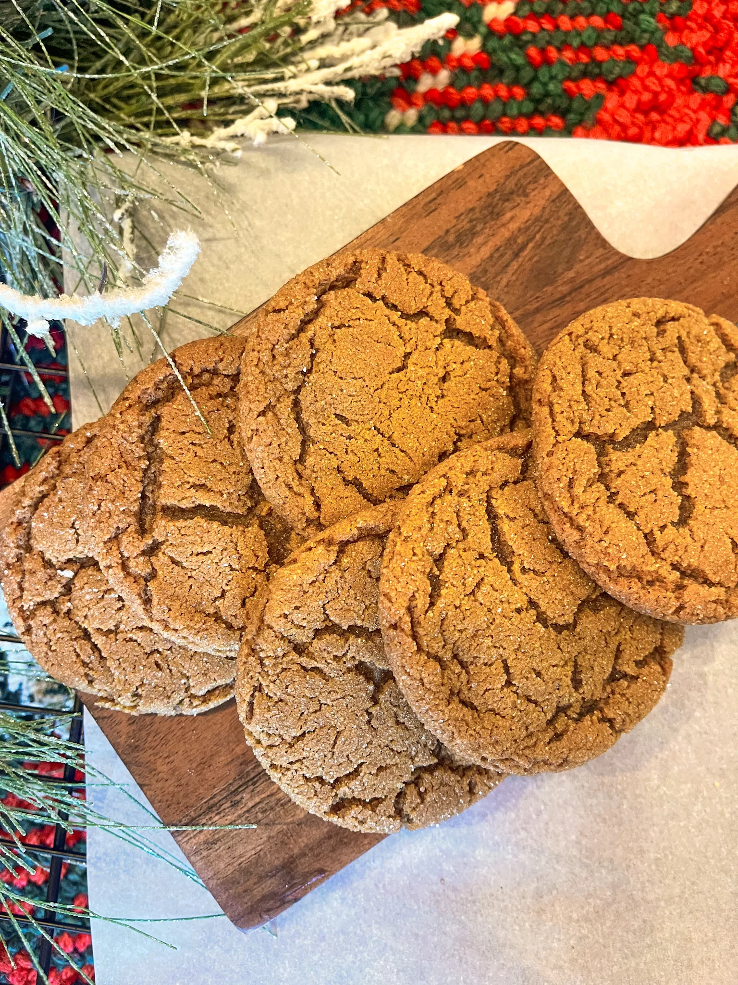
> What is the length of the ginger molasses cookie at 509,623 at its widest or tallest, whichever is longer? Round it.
8 cm
